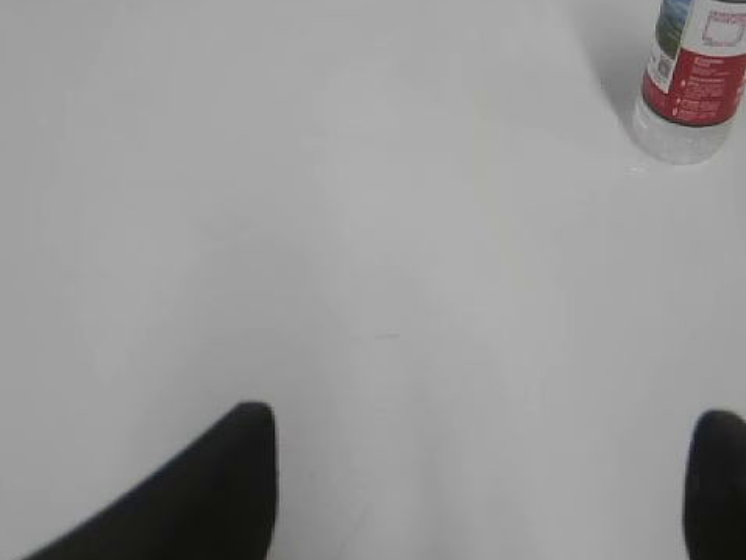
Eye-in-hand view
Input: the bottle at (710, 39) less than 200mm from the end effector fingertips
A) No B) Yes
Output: A
